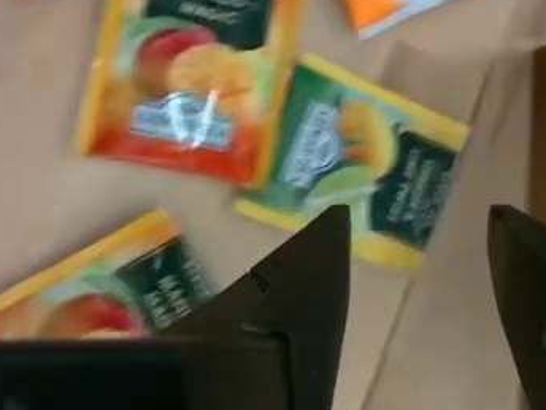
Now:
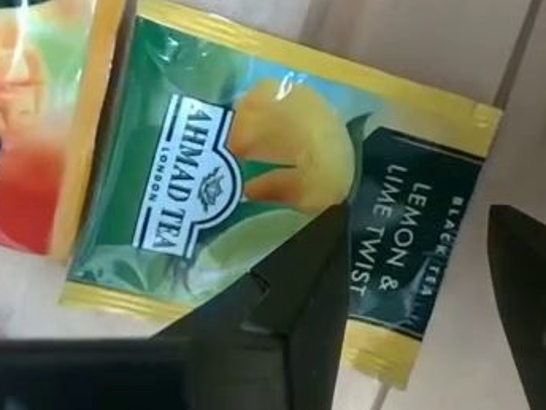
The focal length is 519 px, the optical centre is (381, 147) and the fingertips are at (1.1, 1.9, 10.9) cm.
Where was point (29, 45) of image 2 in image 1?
[249, 70]
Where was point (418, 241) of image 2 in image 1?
[425, 194]
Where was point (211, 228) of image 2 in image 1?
[322, 172]
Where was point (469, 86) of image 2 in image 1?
[451, 114]
